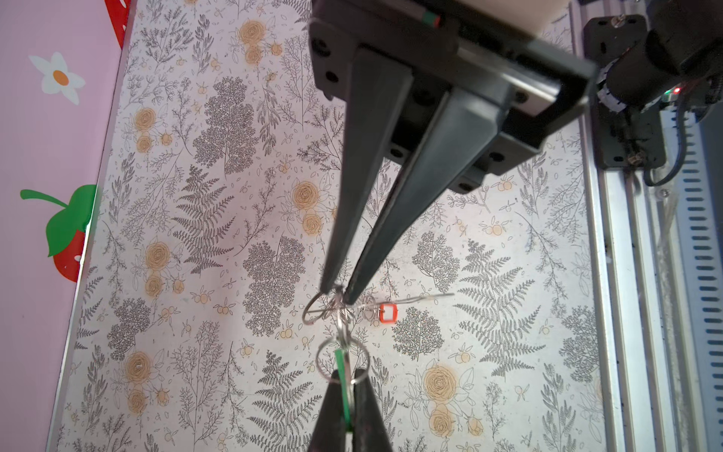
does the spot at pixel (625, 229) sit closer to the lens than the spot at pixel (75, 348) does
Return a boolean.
true
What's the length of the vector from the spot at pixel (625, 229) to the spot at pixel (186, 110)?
64.1 cm
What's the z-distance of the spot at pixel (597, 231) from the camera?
31.6 cm
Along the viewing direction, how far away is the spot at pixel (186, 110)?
41.0 cm
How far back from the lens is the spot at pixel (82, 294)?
38.8 cm
